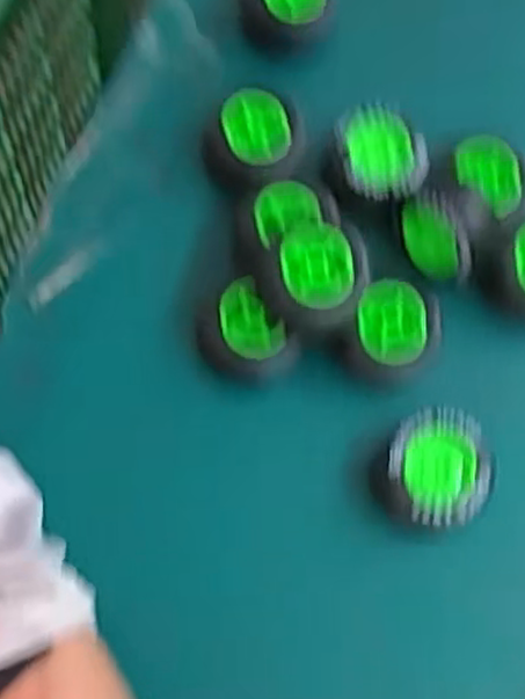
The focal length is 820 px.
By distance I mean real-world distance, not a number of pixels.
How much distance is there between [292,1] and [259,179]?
102 millimetres

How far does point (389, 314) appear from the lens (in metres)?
0.38

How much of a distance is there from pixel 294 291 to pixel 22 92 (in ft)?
2.24

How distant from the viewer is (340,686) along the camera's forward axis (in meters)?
0.36

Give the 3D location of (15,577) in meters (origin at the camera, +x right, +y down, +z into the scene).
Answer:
(-0.085, 0.078, 0.267)

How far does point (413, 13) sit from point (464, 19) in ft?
0.12

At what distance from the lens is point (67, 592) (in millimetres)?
276

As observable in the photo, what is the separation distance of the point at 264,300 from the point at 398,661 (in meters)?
0.18

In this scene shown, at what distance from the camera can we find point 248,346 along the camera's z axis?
373mm

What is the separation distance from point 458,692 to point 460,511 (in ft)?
0.27

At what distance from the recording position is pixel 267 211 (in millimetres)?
396

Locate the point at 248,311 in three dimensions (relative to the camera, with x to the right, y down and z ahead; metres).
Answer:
(-0.007, -0.016, 0.377)

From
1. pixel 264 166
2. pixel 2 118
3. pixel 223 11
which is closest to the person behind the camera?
pixel 264 166

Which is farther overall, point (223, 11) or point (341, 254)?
point (223, 11)

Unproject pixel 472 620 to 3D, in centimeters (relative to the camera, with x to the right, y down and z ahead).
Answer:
(9.5, 12.3, 36.3)

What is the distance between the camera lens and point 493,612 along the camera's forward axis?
1.192 ft

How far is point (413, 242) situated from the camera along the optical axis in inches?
15.83

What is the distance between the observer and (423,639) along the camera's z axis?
1.191 feet

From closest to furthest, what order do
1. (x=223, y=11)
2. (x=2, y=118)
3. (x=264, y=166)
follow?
(x=264, y=166) → (x=223, y=11) → (x=2, y=118)

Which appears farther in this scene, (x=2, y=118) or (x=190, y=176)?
(x=2, y=118)

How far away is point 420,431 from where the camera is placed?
1.178ft

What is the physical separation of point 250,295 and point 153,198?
80 millimetres
